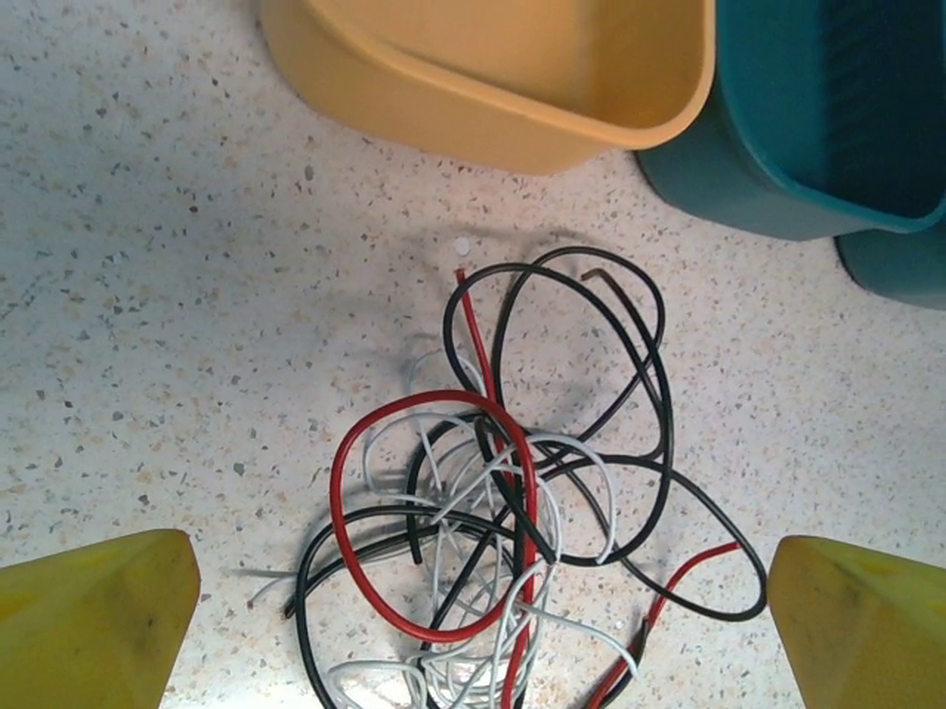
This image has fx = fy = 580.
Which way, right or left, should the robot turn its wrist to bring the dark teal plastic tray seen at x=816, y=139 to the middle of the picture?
Right.

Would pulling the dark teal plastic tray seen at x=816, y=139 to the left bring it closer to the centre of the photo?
Yes.

